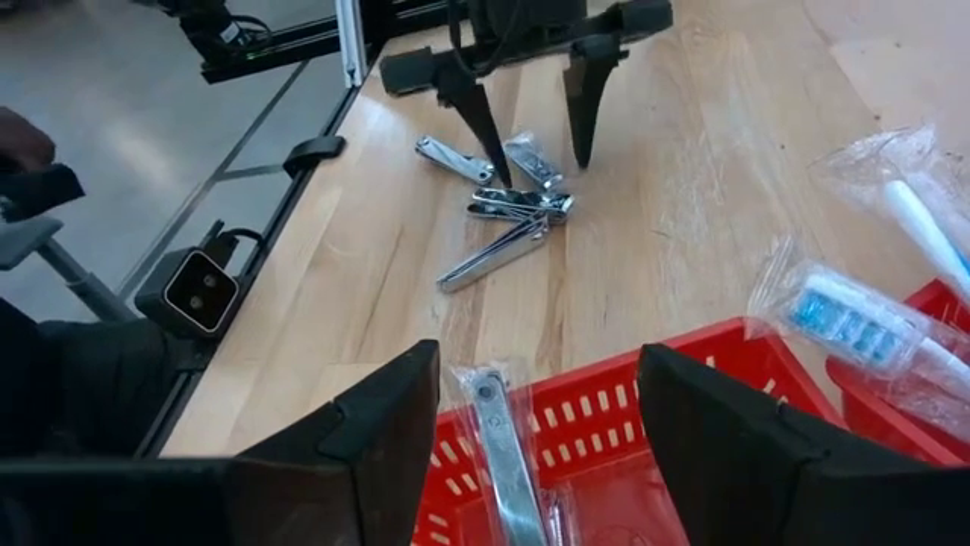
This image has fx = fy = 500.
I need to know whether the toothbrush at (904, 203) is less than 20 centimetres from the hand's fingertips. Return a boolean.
True
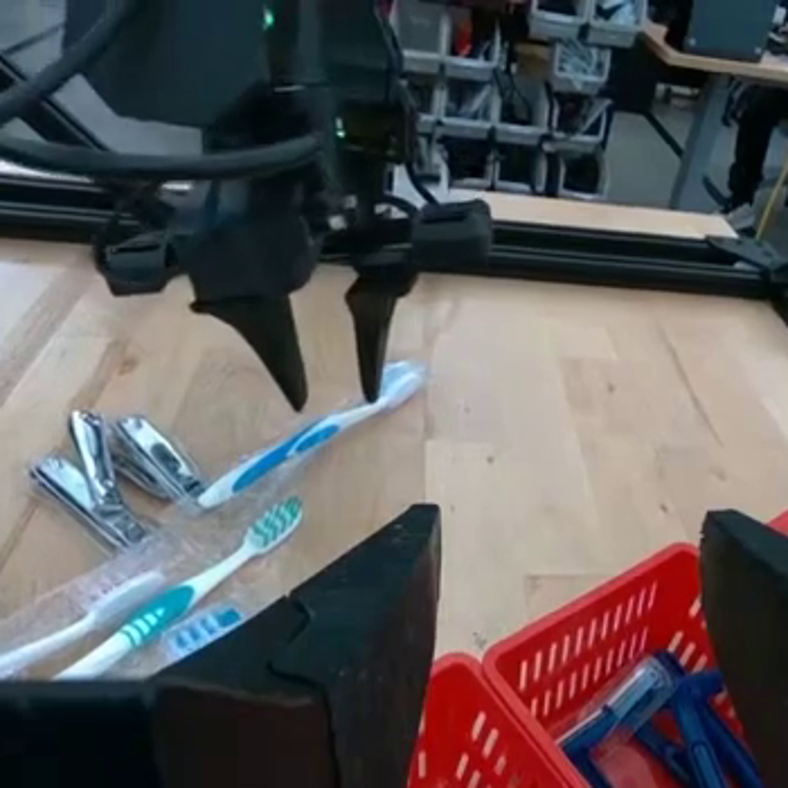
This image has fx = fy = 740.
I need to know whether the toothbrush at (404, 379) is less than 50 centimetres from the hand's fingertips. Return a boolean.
True
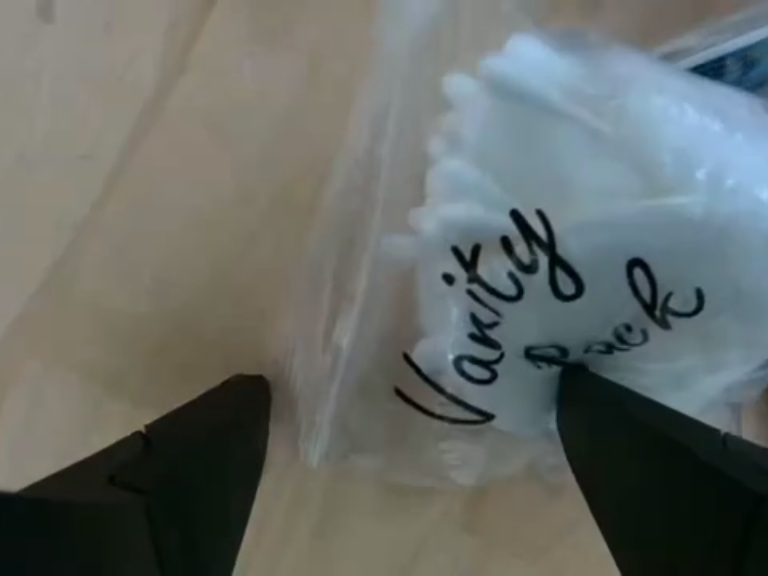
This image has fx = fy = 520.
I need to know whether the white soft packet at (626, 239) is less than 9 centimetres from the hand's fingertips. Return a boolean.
True
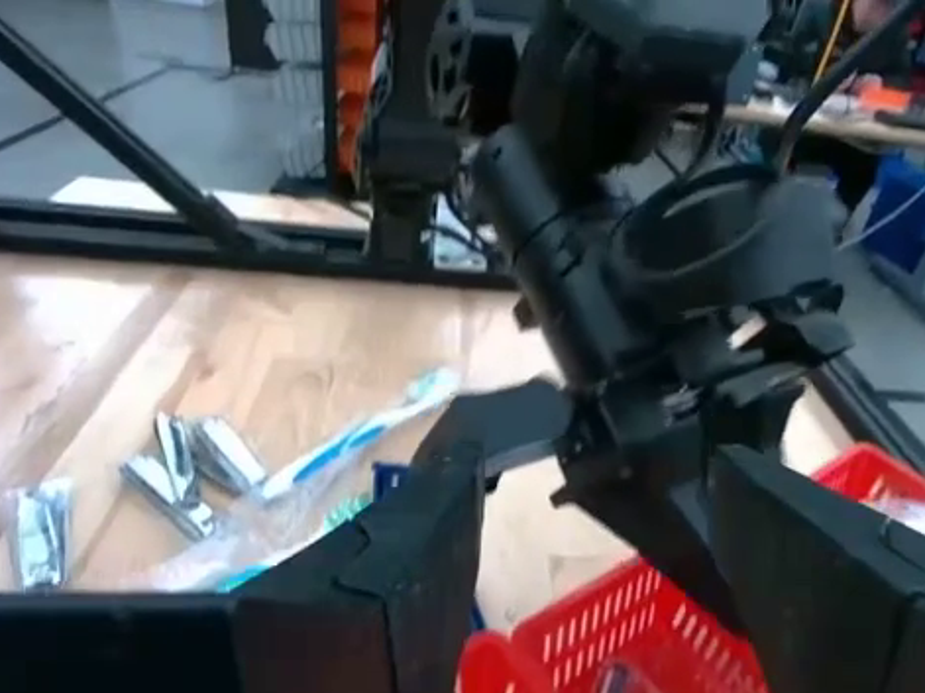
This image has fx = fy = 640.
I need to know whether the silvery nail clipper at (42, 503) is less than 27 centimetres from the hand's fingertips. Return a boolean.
False
